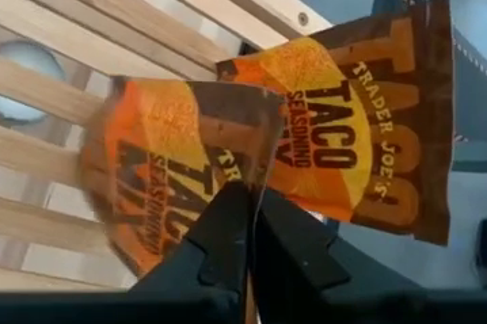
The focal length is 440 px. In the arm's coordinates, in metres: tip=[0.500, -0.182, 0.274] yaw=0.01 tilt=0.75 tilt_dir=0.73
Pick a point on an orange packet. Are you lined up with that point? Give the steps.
Orange packet: at (360, 76)
Going straight down, the gripper lands at: (169, 198)
Gap right in the image ≈ 0.064 m
Gap up in the image ≈ 0.043 m
Image right, in the arm's axes = (cos(yaw), sin(yaw)) = (cos(0.01), sin(0.01)) = (1.000, 0.010)
Image up, in the arm's axes = (-sin(yaw), cos(yaw)) = (-0.010, 1.000)
Move = gap right * image right + gap up * image up = 0.064 * (1.000, 0.010) + 0.043 * (-0.010, 1.000) = (0.064, 0.044) m
Target = tip + move = (0.500, -0.182) + (0.064, 0.044) = (0.564, -0.138) m
Length of the move = sqrt(0.064^2 + 0.044^2) = 0.078 m
Lined up (within 0.02 m)? 0.078 >= 0.02, so no
